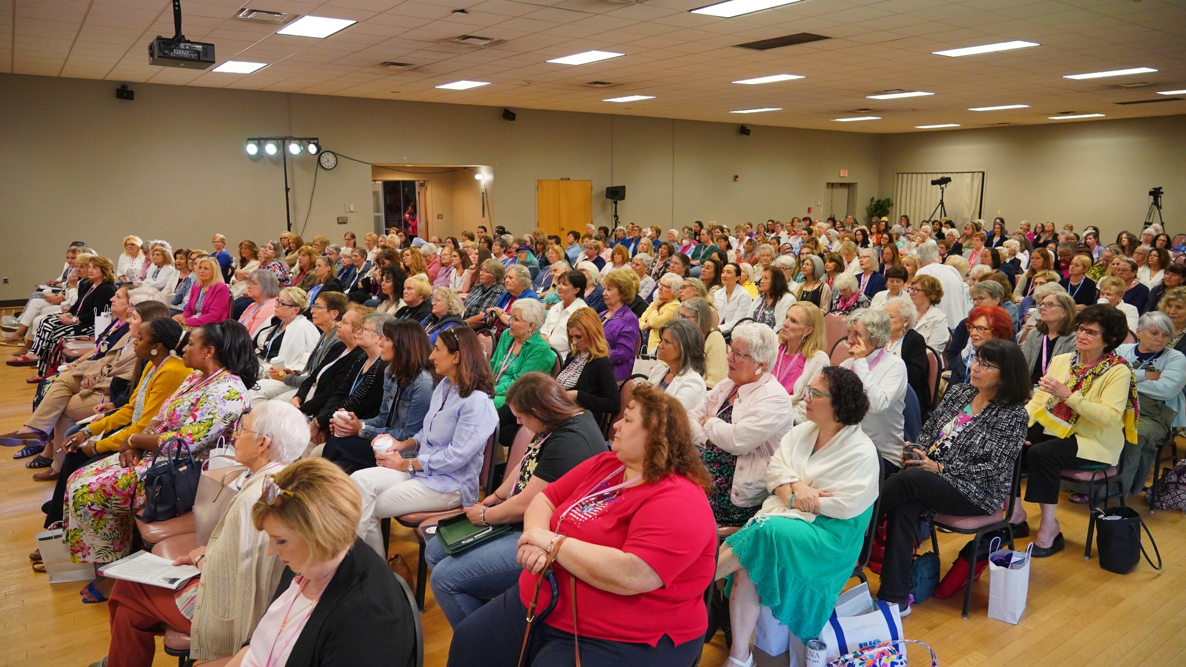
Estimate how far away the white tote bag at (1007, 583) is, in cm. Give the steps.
Edges: (1011, 550), (1003, 621)
Real span ≈ 29.6 cm
Apparent span = sqrt((1011 - 1003)^2 + (621 - 550)^2) = 71 px
Focal length ≈ 770 px
Distance from the camera = focal length * real span / apparent span = 770 * 29.6 / 71 = 321.0 cm
